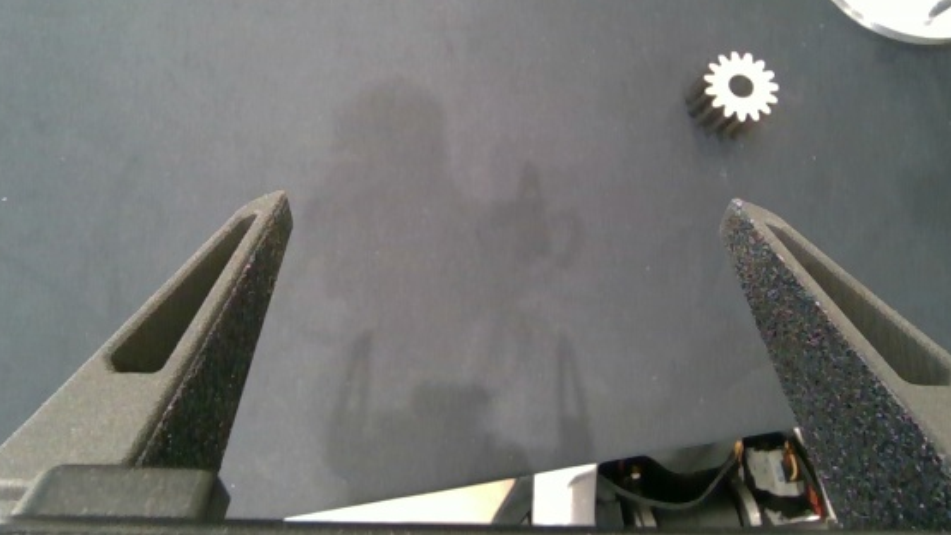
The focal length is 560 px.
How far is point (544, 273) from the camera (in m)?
0.310
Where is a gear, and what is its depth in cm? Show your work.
Position in the image: (729, 100)
Edges: (710, 129), (760, 60)
Apparent size = sqrt((760 - 710)^2 + (129 - 60)^2) = 85 px
Physical size ≈ 4.7 cm
Distance = focal length * physical size / apparent size = 560 * 4.7 / 85 = 31.0 cm
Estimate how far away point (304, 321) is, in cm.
29.8
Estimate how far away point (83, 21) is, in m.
0.332
